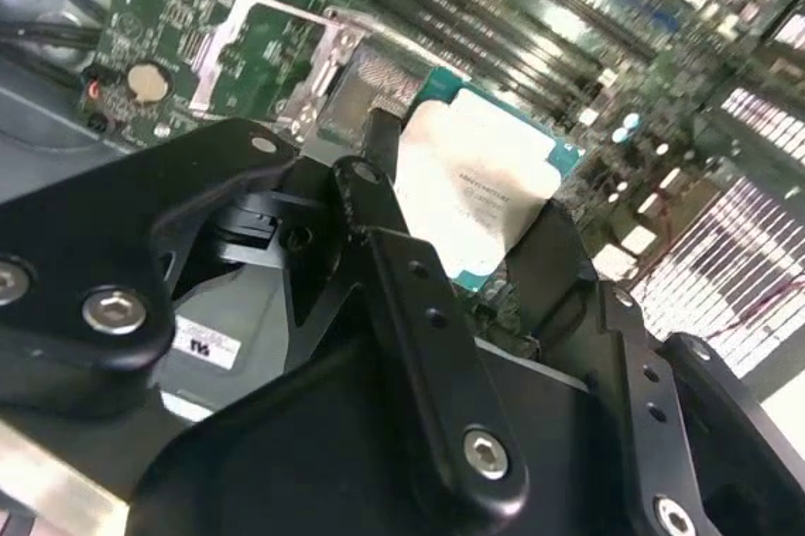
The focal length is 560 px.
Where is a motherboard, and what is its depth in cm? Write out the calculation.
Location: (290, 2)
Endpoints: (99, 48), (756, 48)
Span in the image = 756 − 99 = 657 px
Actual span ≈ 30.9 cm
Distance = focal length × actual span / span in the image = 560 × 30.9 / 657 = 26.3 cm
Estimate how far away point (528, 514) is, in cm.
6.5
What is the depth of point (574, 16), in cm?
27.8
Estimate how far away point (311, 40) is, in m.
0.285
